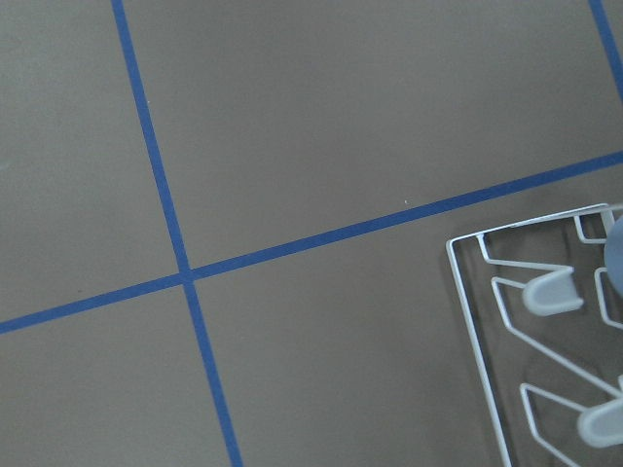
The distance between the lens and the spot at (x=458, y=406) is 366 millimeters.
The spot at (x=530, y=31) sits 369 millimeters from the camera.
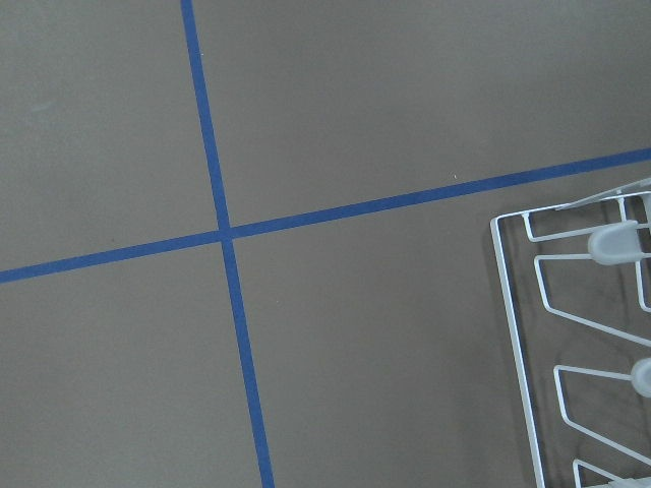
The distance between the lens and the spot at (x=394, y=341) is 391 millimeters.
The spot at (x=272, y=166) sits 406 millimeters from the camera.
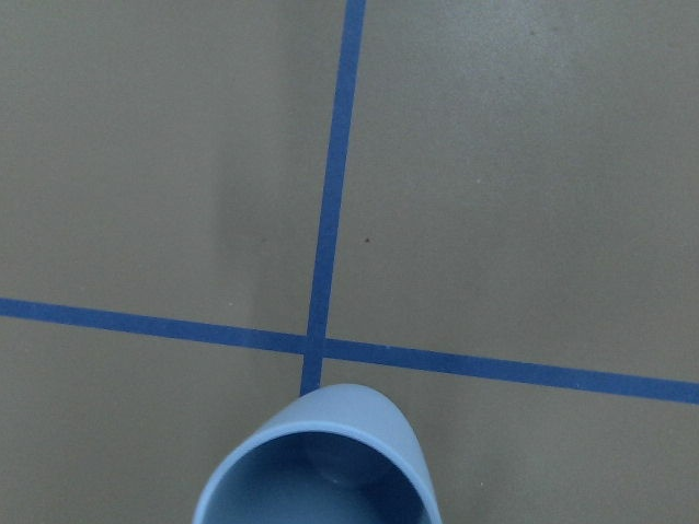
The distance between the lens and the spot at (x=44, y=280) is 280 millimeters.
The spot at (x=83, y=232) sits 278 millimeters from the camera.
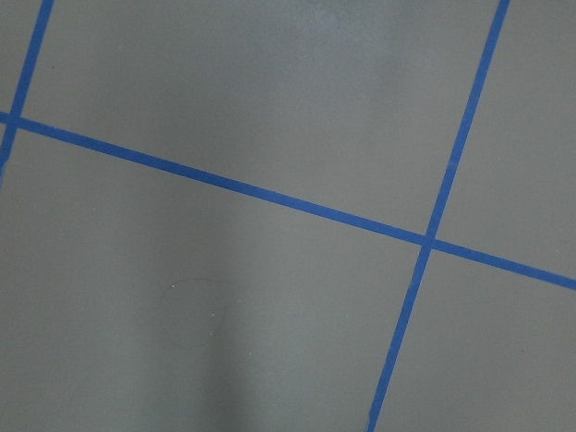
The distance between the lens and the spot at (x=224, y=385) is 418 millimeters.
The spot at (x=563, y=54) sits 412 millimeters from the camera.
